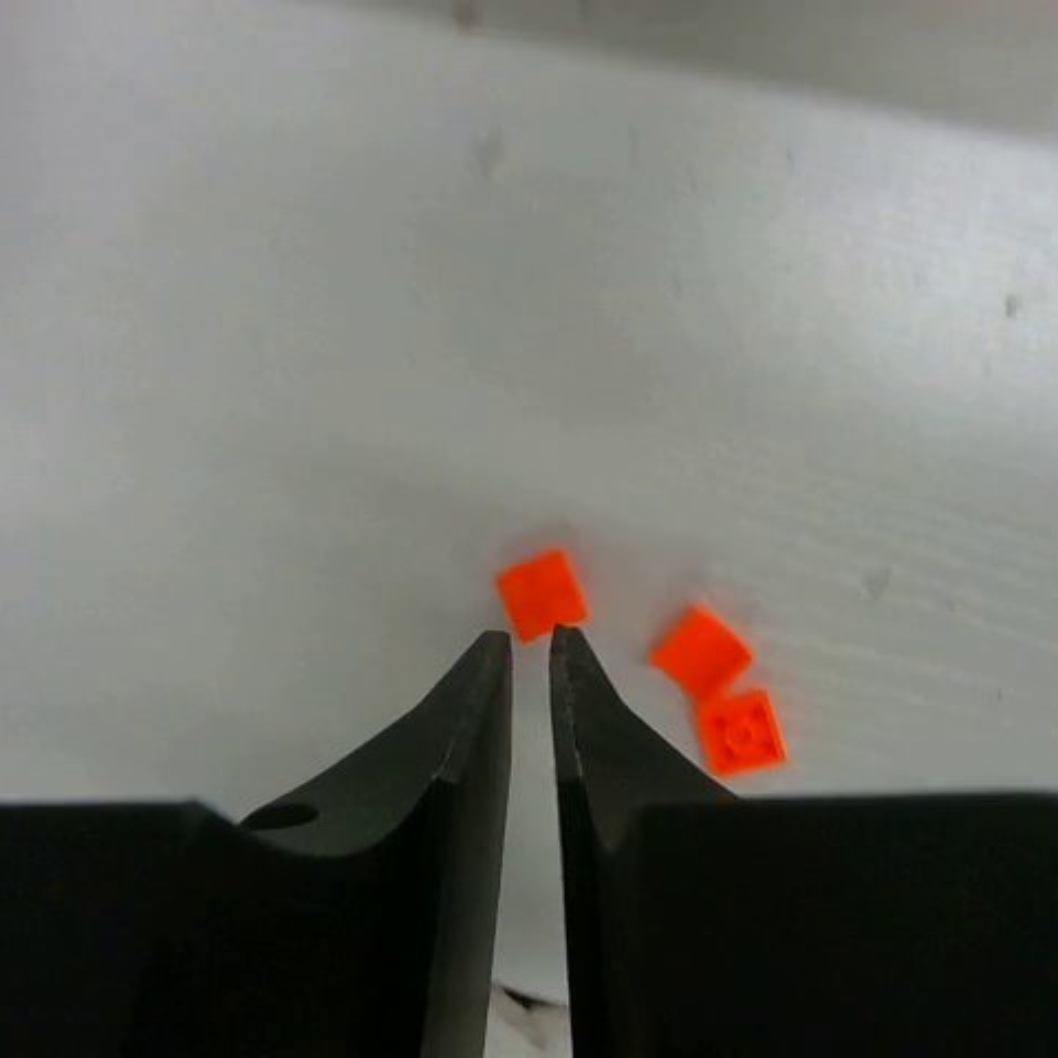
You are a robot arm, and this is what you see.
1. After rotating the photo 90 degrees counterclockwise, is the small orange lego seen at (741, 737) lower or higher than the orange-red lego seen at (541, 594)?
higher
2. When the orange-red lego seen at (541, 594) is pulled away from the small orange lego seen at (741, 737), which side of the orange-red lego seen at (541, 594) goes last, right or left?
right
